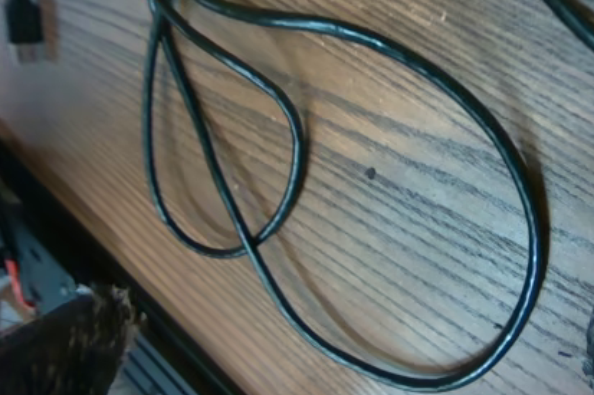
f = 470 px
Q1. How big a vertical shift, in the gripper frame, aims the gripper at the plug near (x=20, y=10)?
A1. I'd say 31 millimetres up.

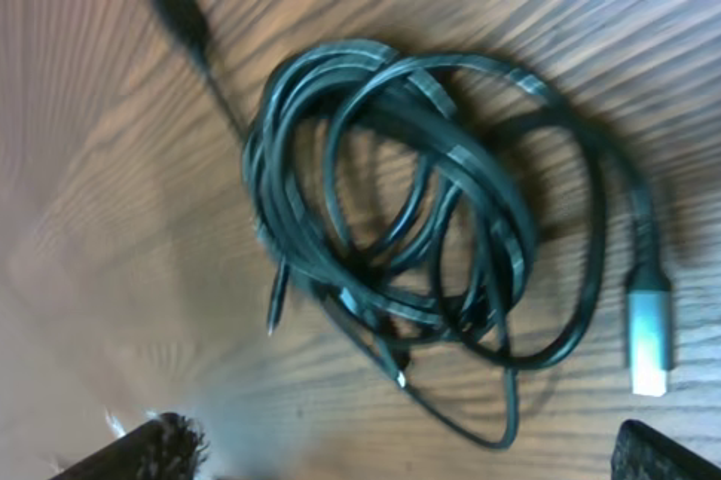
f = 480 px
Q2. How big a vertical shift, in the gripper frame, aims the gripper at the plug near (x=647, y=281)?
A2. I'd say 23 millimetres up.

